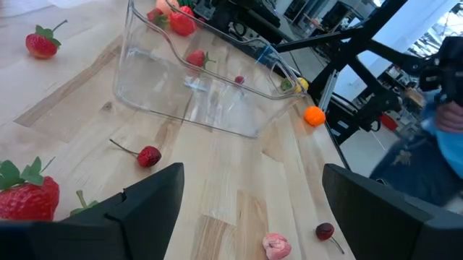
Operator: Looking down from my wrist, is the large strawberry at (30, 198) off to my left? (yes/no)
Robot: yes
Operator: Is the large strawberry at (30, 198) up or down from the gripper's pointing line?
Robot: Move down.
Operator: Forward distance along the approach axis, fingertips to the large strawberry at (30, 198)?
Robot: The large strawberry at (30, 198): 16 mm.
